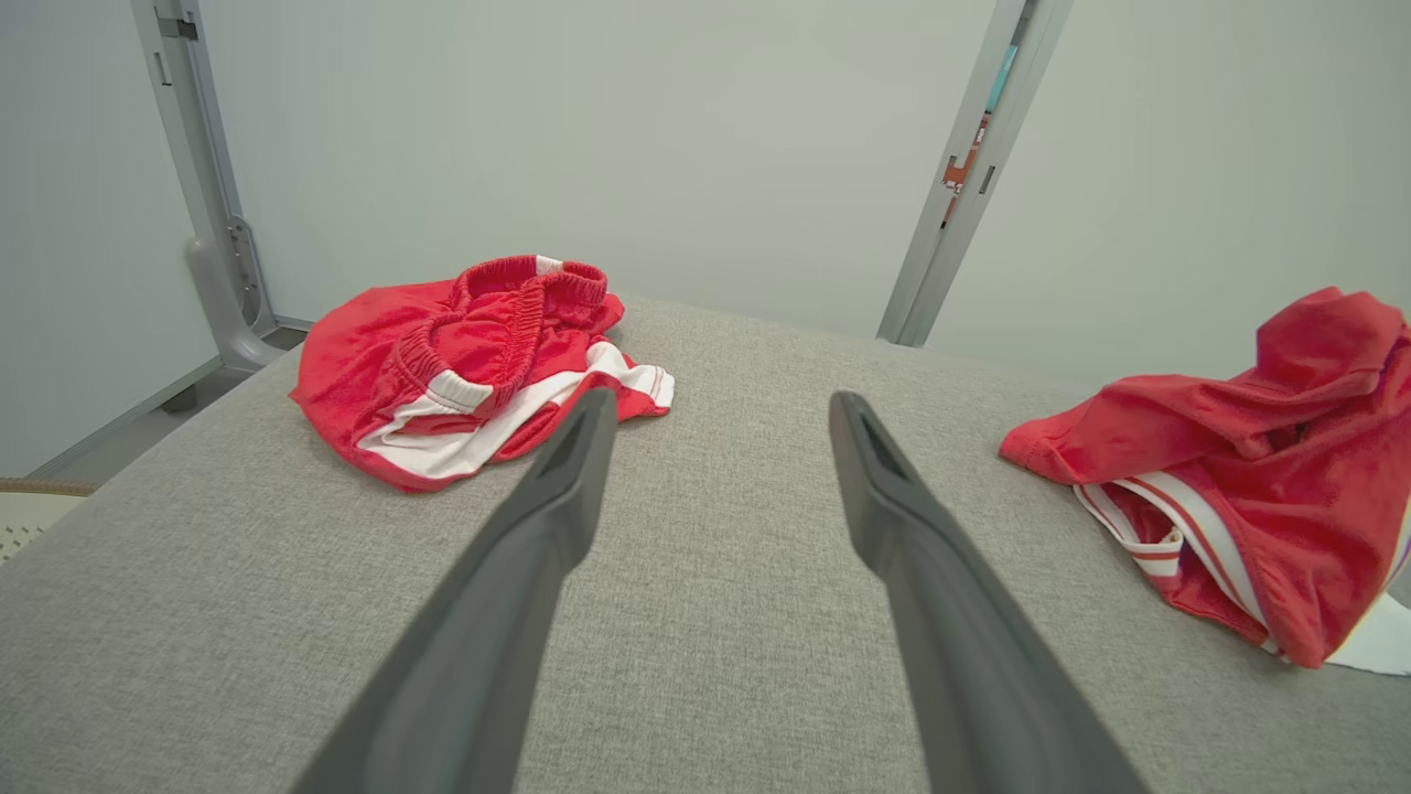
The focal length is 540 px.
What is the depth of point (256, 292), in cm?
82.8
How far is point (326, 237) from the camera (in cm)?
78.4
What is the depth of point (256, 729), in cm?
16.3
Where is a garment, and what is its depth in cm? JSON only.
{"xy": [448, 367], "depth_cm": 23.7}
